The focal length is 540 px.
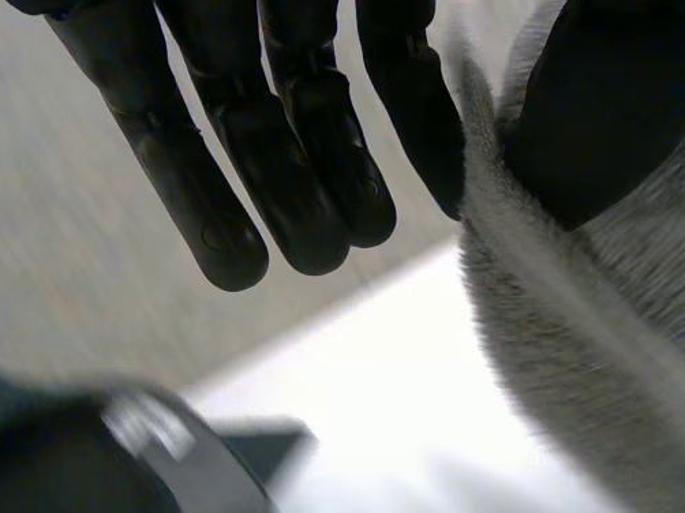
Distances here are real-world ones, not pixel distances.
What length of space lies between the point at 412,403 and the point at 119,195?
39.0cm

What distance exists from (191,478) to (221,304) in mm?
328

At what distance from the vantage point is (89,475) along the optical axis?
30.6 centimetres

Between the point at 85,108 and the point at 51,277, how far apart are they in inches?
6.92

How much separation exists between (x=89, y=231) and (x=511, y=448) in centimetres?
47.5

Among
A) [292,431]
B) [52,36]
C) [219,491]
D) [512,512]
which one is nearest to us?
[512,512]

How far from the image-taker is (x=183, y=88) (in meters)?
0.588

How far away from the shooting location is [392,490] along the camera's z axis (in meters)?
0.293

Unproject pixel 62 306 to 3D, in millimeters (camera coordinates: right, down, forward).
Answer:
(-290, 52, 569)

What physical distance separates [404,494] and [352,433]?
0.273 ft

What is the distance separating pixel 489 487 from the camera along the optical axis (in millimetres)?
263

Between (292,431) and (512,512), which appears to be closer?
(512,512)

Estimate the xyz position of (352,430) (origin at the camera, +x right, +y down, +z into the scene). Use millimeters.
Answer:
(7, 121, 367)

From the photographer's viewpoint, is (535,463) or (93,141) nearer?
(535,463)

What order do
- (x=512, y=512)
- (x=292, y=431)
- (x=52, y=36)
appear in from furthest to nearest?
(x=52, y=36)
(x=292, y=431)
(x=512, y=512)

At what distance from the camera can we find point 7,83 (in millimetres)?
539

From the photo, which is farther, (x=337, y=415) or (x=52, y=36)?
(x=52, y=36)

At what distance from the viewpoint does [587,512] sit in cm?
22.4

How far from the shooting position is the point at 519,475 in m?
0.261

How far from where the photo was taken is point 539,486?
0.818 feet

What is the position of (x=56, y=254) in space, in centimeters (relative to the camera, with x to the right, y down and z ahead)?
(-29.2, -0.2, 56.4)

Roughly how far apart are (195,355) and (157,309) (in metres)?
0.068

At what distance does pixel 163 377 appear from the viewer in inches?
23.90
